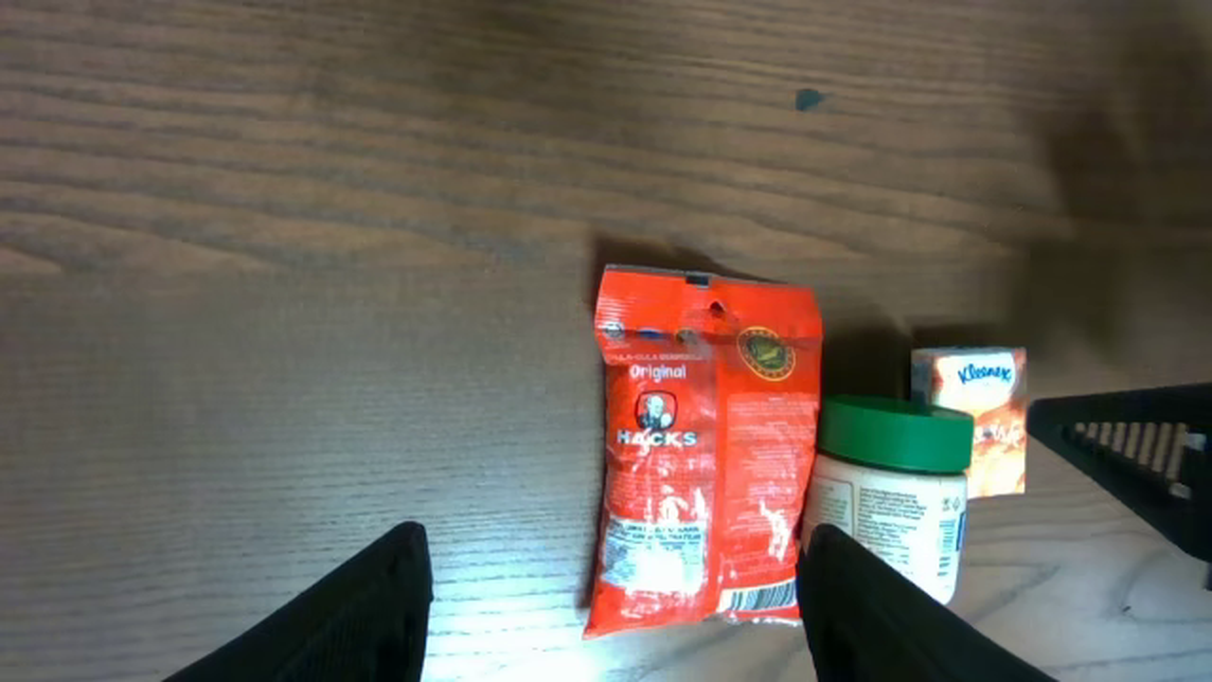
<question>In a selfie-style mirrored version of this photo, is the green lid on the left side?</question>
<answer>Yes.</answer>
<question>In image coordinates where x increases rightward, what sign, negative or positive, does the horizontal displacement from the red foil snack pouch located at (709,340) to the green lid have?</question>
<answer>Positive.</answer>
